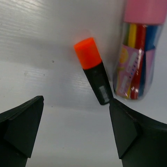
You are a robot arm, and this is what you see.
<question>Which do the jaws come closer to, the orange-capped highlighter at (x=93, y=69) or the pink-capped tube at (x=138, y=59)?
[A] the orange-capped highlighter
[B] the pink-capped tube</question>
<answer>A</answer>
